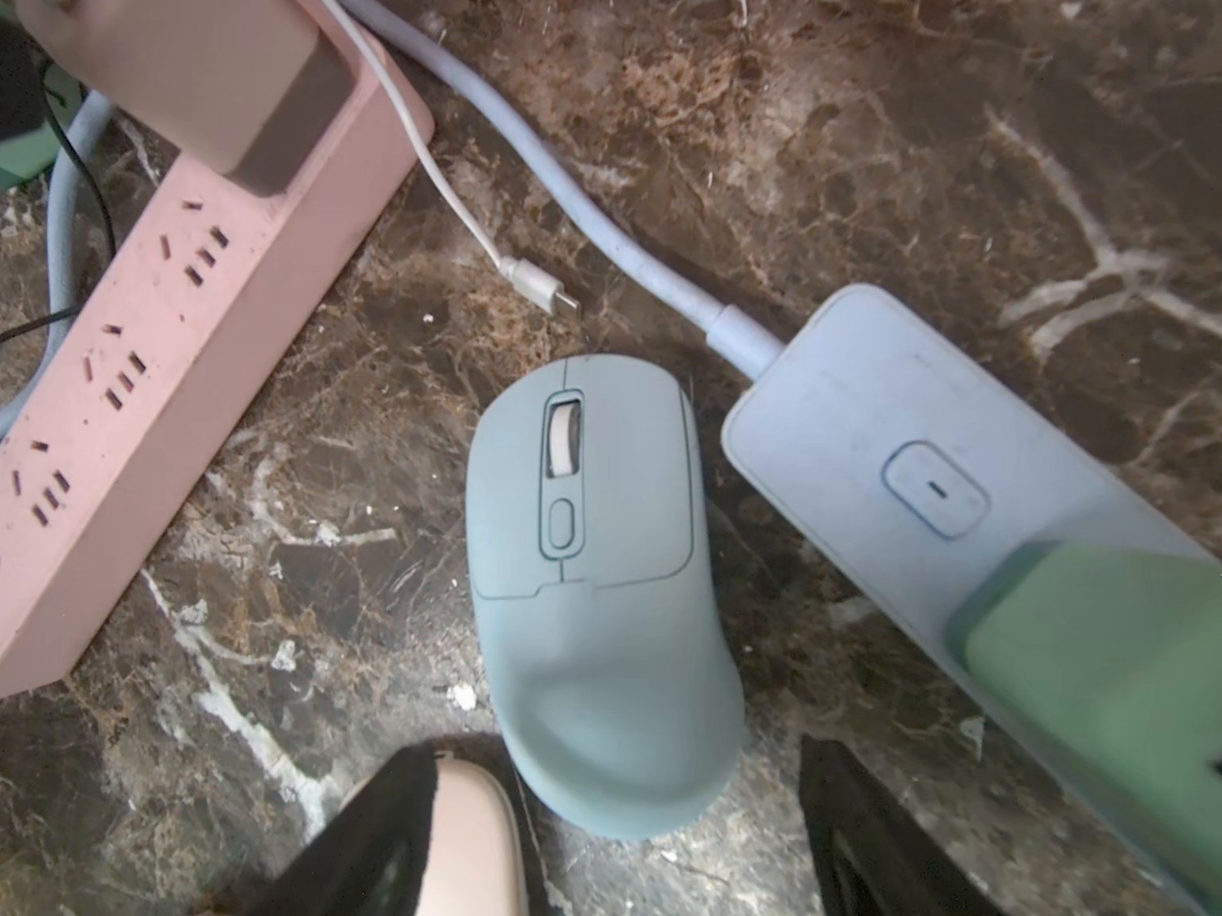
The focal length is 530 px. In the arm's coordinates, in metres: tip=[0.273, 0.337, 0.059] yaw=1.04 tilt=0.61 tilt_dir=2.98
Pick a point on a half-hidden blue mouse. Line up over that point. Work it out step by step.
Half-hidden blue mouse: pixel (608, 662)
Going straight down, the gripper lands at: (632, 753)
Gap right in the image: about -0.005 m
Gap up in the image: about 0.016 m
Image right, in the arm's axes = (cos(yaw), sin(yaw)) = (cos(1.04), sin(1.04)) = (0.506, 0.862)
Image up, in the arm's axes = (-sin(yaw), cos(yaw)) = (-0.862, 0.506)
Move = gap right * image right + gap up * image up = -0.005 * (0.506, 0.862) + 0.016 * (-0.862, 0.506) = (-0.016, 0.004) m
New position = tip + move = (0.273, 0.337) + (-0.016, 0.004) = (0.257, 0.341) m
Distance to move = sqrt((-0.016)^2 + 0.004^2) = 0.016 m
Lined up before the move (within 0.02 m)? 0.016 < 0.02, so yes
